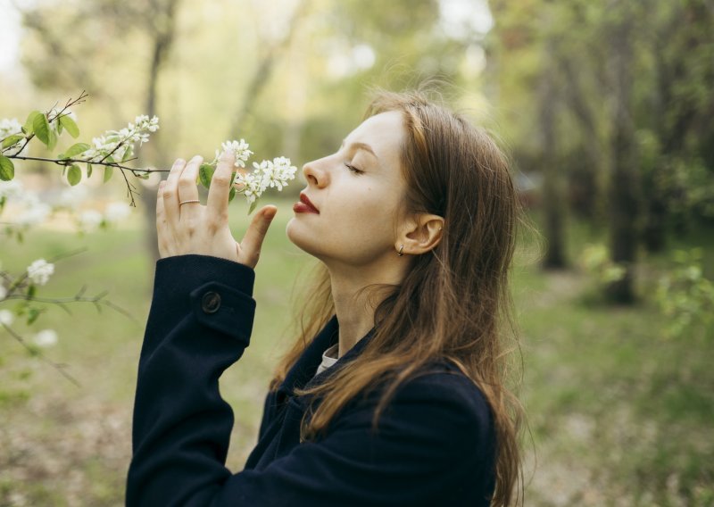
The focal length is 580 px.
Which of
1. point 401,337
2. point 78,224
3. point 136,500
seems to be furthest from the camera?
point 78,224

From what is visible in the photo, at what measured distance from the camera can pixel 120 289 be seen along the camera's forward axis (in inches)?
485

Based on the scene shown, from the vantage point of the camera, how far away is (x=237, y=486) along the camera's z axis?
127 cm

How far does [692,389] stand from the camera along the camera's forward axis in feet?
20.4

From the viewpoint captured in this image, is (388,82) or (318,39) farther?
(318,39)

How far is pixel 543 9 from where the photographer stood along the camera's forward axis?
32.8ft

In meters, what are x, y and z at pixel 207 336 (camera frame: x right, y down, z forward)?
(-0.37, 0.20, 1.41)

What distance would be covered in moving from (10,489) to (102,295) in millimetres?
2869

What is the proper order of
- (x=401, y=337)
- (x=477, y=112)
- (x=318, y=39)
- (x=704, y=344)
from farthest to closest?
(x=318, y=39) > (x=704, y=344) > (x=477, y=112) > (x=401, y=337)

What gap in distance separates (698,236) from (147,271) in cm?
1478

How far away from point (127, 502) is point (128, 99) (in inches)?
473

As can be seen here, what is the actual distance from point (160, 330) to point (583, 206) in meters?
20.1

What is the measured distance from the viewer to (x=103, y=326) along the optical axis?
9.88 metres

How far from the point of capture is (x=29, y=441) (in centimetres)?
517

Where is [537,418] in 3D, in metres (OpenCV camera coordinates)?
(1.82, 1.66, 5.79)

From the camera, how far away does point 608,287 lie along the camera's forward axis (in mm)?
9984

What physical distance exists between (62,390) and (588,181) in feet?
57.4

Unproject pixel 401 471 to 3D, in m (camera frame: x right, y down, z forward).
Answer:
(0.09, 0.46, 1.22)

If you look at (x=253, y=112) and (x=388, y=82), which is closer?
(x=388, y=82)

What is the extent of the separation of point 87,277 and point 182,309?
13.7 m

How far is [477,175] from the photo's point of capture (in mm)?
1678

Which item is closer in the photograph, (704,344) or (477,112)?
(477,112)

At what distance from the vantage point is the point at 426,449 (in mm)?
1223
